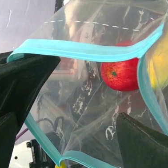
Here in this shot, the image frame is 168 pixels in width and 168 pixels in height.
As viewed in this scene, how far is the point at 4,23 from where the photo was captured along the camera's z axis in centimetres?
62.2

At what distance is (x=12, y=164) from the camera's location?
0.412 metres

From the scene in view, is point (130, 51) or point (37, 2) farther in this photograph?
point (37, 2)

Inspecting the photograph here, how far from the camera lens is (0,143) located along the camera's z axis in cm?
10.5

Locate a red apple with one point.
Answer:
[120, 74]

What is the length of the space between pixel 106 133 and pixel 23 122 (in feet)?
1.005

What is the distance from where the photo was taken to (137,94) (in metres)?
0.373

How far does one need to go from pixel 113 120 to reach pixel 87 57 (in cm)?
32.6

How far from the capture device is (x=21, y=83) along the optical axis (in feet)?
0.455

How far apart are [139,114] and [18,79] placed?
284 mm

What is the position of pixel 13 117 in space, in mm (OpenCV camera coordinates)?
(-50, 24, 132)

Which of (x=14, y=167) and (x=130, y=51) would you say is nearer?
(x=130, y=51)

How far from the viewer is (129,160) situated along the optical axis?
11.8 centimetres

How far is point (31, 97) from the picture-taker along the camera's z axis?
151 mm

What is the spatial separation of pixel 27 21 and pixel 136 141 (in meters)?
0.648

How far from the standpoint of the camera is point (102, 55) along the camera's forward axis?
11.8 centimetres

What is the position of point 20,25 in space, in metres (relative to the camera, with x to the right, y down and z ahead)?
(-0.219, -0.201, 0.650)

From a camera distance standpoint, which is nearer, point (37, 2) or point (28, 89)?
point (28, 89)
